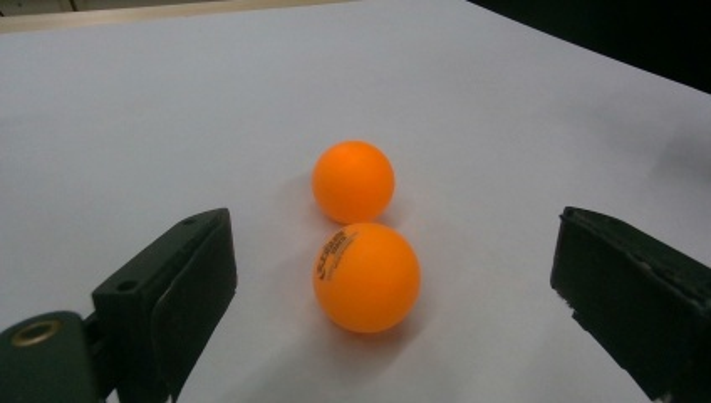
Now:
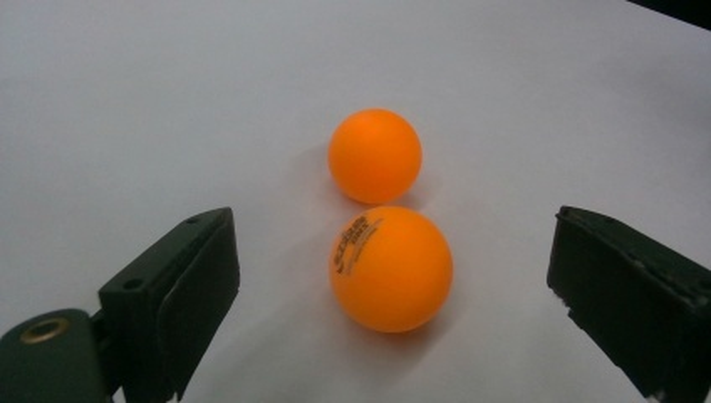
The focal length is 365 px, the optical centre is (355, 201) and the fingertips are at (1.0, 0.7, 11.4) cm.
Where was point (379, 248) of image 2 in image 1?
[355, 257]
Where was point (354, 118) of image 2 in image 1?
[335, 148]
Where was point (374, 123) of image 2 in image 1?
[353, 153]
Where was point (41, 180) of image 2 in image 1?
[44, 205]
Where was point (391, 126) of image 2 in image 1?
[368, 156]
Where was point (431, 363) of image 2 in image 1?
[404, 362]
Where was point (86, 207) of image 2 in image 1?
[86, 229]
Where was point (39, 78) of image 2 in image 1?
[41, 116]
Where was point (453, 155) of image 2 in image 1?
[425, 181]
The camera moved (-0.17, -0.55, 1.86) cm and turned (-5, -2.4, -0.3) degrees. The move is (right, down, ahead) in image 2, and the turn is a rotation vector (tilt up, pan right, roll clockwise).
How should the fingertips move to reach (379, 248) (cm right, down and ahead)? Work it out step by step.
Match in image 1: (355, 257)
Lens distortion: small
Corrected for the turn = (355, 257) rotated by (5, 2.4, 0.3) degrees = (370, 225)
Disparity in y = 225 − 248 = -23 px
Pixels from centre = 225 − 201 = 24 px
Depth = (focal length × move down − pixels from centre × move ahead) / disparity = (365 × (-0.55) − 24 × 1.86) / (-23) = (-200.75 − 44.64) / (-23) = -245.39 / (-23) = 10.7 cm
Right of the camera = (x − centre x) × depth / focal length = (379 − 355) × 10.7 / 365 = 0.7 cm
Down from the camera = (y − centre y) × depth / focal length = (248 − 201) × 10.7 / 365 = 1.4 cm
Offset = (right, down, depth) − fingertips = (0.7, 1.4, 10.7) − (1.0, 0.7, 11.4) = (-0.3, 0.7, -0.7) cm
Would the fingertips close on that exact spot? yes
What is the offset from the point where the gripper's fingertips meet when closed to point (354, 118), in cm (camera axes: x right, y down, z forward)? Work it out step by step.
Match in image 1: (335, 148)
Lens distortion: small
Corrected for the turn = (335, 148) rotated by (5, 2.4, 0.3) degrees = (350, 115)
Disparity in x = 350 − 354 = -4 px, too small to triangulate
Depth ≈ 14.7 cm
Right of the camera = (x − centre x) × depth / focal length = (354 − 355) × 14.7 / 365 = 0.0 cm
Down from the camera = (y − centre y) × depth / focal length = (118 − 201) × 14.7 / 365 = -3.3 cm
Offset = (right, down, depth) − fingertips = (0.0, -3.3, 14.7) − (1.0, 0.7, 11.4) = (-1.0, -4.0, 3.3) cm
Would the fingertips close on that exact spot? no
